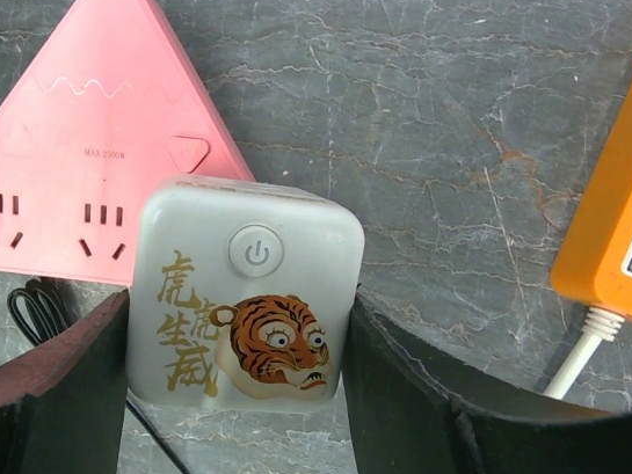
Prompt: What is the distance between the camera and the spot at pixel (580, 191)?
Response: ~9.7in

Prompt: Say the depth of the spot at pixel (217, 138).
Response: ~7.2in

Prompt: what depth is the spot at pixel (571, 154) at
Response: ~9.7in

